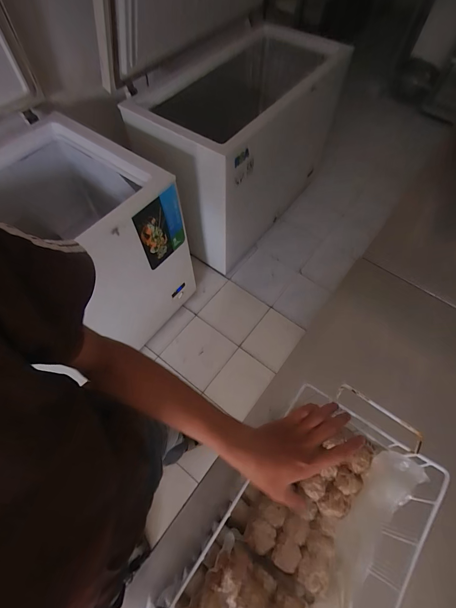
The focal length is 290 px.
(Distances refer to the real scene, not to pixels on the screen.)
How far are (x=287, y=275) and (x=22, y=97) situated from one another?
1423 mm

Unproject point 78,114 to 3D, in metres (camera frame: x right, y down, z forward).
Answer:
(-0.641, -0.813, 1.259)

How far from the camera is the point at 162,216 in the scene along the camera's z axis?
1045mm

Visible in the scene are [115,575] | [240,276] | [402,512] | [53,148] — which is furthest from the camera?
[240,276]

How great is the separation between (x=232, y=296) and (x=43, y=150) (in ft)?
3.627

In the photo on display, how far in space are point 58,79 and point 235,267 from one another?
1142 millimetres

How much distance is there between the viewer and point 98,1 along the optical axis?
0.847 m

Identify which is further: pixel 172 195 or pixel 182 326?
pixel 182 326

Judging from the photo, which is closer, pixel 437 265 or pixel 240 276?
pixel 437 265

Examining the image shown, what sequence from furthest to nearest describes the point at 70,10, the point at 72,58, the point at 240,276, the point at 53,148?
the point at 240,276
the point at 53,148
the point at 72,58
the point at 70,10

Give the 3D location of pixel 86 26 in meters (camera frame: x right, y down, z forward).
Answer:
(-0.443, -0.869, 0.922)

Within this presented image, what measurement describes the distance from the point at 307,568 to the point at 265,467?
0.177 m

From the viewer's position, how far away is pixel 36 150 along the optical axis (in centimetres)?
120.8

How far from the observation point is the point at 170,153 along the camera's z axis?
1.200 m

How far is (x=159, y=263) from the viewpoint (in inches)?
47.00

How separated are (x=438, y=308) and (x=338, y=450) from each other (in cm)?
58.7

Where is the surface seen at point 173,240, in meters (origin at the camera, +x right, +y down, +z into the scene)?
(-0.221, -0.256, 1.194)

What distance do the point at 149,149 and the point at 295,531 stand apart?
53.56 inches

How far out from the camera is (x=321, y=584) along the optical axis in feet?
1.313

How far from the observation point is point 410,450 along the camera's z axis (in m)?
0.442

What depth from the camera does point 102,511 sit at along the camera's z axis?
0.321 m

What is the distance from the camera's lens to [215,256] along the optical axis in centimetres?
166.2

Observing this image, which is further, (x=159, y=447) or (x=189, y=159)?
(x=189, y=159)
